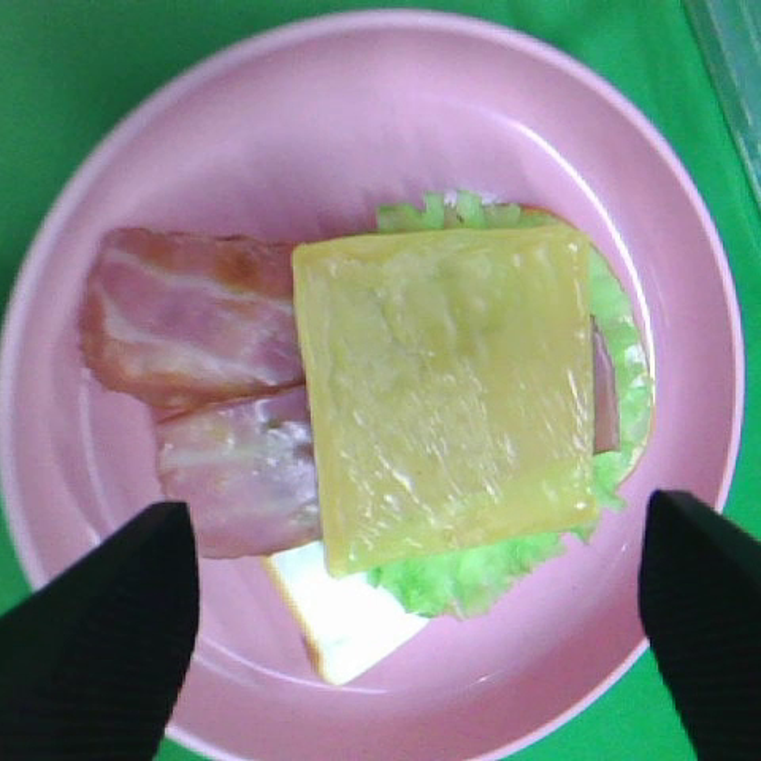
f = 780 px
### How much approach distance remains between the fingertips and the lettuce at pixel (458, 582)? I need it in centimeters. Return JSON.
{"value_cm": 8.8}

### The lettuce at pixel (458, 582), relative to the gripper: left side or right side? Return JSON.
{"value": "right"}

